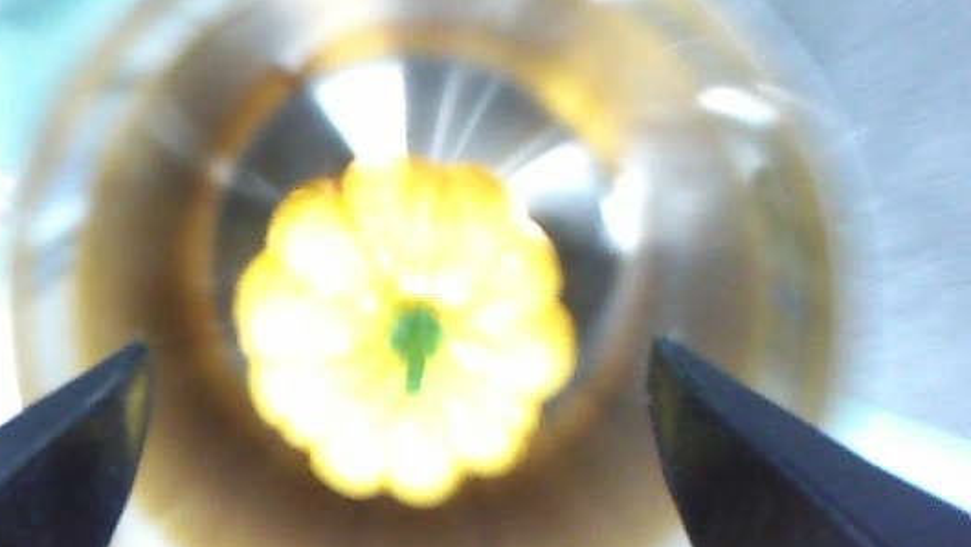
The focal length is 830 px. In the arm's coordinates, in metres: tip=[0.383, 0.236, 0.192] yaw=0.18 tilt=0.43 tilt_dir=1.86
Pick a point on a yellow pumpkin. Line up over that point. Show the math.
Yellow pumpkin: at (402, 355)
Going straight down, the gripper lands at: (412, 320)
Error right in the image ≈ -0.001 m
Error up in the image ≈ -0.008 m
Image right, in the arm's axes = (cos(yaw), sin(yaw)) = (cos(0.18), sin(0.18)) = (0.984, 0.179)
Image up, in the arm's axes = (-sin(yaw), cos(yaw)) = (-0.179, 0.984)
Move = error right · image right + error up · image up = -0.001 · (0.984, 0.179) + (-0.008) · (-0.179, 0.984) = (0.000, -0.008) m
New position = tip + move = (0.383, 0.236) + (0.000, -0.008) = (0.383, 0.228) m
Length of the move = √(0.000² + (-0.008)²) = 0.008 m
Lined up to begin with (within 0.02 m)? 0.008 < 0.02, so yes
